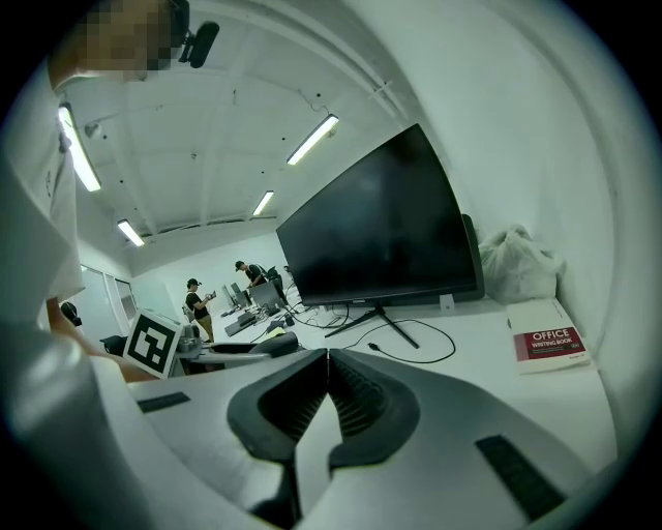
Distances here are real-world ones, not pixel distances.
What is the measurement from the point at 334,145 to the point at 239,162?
6.888 ft

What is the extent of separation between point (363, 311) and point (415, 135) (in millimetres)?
574

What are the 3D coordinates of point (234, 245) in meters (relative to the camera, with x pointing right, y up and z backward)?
(-3.079, 0.682, -4.471)

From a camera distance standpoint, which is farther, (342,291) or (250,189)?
(250,189)

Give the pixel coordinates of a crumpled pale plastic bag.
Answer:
(522, 264)

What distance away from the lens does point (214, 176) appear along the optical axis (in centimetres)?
264.8

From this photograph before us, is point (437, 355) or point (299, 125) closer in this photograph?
point (437, 355)

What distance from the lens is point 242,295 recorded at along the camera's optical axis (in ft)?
6.683

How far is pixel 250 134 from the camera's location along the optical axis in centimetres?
209.6

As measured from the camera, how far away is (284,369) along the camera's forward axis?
2.91 inches

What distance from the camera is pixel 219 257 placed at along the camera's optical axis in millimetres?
4138

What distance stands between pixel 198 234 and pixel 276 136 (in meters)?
3.699

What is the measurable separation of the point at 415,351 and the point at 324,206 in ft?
1.461

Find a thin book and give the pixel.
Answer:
(548,345)

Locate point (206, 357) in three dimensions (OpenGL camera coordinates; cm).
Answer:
(-14.9, -10.7, -14.2)

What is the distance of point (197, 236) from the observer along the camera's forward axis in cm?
386.8

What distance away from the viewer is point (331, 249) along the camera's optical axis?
0.470m

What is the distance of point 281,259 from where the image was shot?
519.6 centimetres

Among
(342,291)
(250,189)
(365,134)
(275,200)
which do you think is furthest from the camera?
(275,200)
